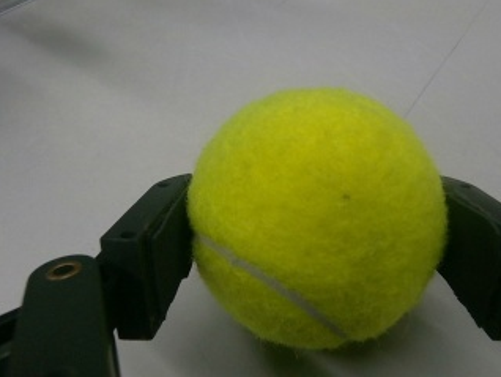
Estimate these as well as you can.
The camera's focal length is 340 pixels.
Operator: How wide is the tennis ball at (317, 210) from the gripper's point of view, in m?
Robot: around 0.05 m
